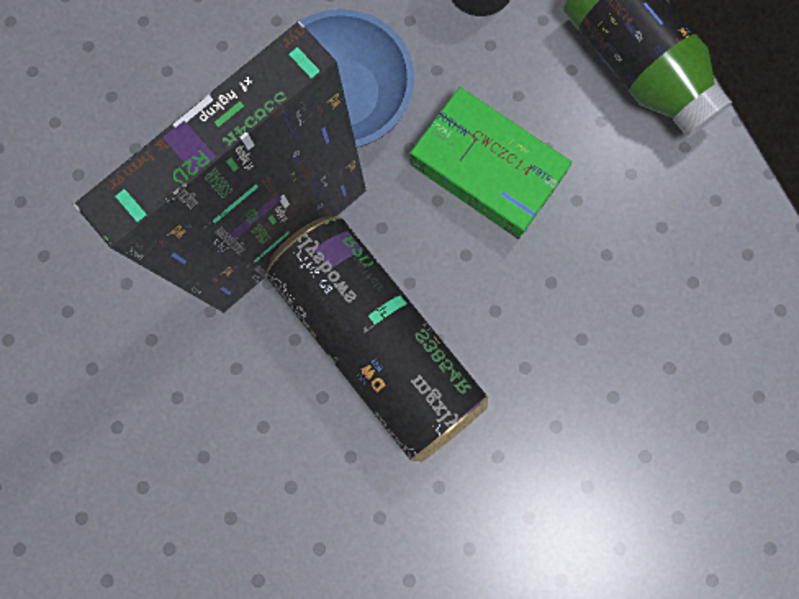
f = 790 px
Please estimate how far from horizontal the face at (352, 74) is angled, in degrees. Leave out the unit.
0
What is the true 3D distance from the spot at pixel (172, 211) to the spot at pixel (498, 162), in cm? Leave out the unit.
21
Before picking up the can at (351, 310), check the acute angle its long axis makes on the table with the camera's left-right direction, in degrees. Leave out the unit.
51
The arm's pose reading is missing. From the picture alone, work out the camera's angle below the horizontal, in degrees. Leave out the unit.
81
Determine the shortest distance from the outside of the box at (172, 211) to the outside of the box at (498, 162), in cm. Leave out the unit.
3
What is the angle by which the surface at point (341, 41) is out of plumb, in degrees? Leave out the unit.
49
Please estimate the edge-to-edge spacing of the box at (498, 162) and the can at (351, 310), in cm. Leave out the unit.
5
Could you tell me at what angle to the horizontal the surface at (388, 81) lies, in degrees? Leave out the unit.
39
